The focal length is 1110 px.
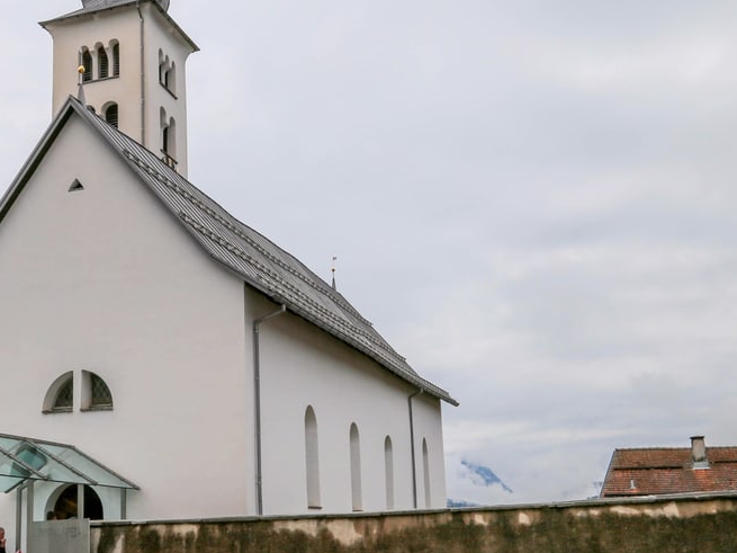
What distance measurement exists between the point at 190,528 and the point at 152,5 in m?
32.1

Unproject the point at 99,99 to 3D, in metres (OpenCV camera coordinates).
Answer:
(-10.58, -6.94, 43.25)

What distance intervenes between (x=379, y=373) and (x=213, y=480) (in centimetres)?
1181

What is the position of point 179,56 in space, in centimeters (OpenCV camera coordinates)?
(-811, -940, 4715)

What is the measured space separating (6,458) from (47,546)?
7.87 ft

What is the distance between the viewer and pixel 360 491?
92.8 ft

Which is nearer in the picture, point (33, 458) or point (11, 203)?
point (33, 458)

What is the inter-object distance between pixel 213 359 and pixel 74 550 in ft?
18.9

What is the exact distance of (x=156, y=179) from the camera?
926 inches

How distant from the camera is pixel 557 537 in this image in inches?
598

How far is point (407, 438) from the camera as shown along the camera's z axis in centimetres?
3513

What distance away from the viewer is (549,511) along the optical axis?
15.3 metres

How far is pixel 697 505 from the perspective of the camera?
14958mm

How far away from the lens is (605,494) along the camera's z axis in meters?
58.5

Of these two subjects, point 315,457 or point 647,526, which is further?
point 315,457

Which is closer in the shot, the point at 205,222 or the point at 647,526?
the point at 647,526

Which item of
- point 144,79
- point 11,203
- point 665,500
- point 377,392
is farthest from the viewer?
point 144,79

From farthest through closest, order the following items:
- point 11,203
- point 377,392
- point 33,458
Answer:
point 377,392
point 11,203
point 33,458

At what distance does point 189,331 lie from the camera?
21039 millimetres

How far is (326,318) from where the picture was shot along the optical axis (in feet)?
92.9

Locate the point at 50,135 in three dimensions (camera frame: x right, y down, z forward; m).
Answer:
(-6.63, -2.92, 22.88)

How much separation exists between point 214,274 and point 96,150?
4083 mm

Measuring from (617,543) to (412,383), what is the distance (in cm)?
2010
